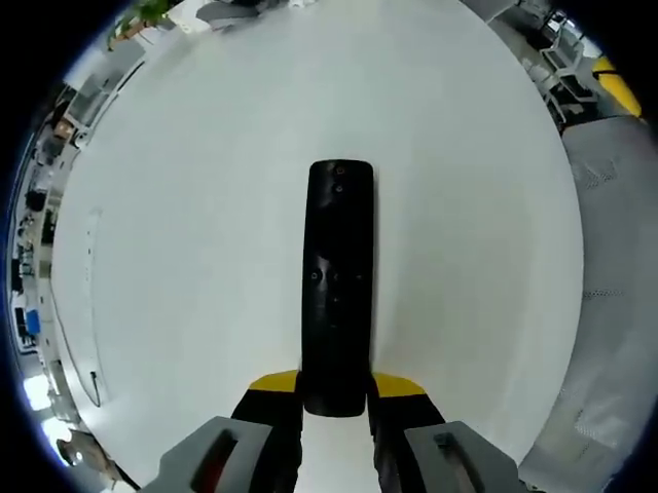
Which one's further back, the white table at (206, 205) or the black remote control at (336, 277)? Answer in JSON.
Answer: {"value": "white table"}
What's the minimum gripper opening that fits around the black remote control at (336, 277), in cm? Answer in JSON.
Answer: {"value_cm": 3.5}
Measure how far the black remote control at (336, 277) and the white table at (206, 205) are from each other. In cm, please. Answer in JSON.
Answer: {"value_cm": 11.0}
